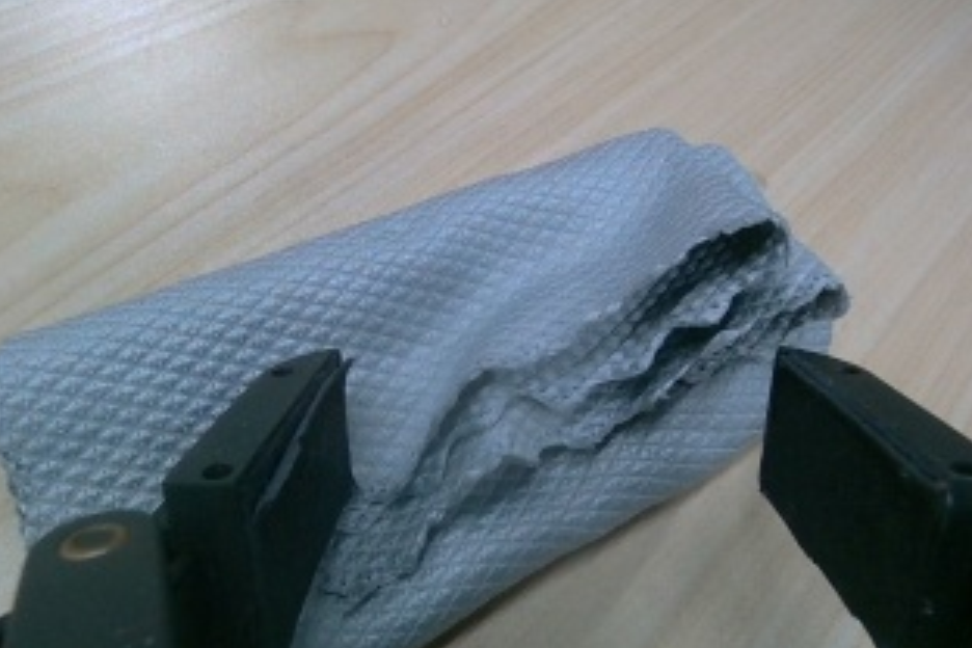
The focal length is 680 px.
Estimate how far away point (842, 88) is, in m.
0.18
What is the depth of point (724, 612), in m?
0.11
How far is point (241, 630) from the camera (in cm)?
6.5
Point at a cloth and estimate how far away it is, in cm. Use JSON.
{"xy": [487, 319], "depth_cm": 11.6}
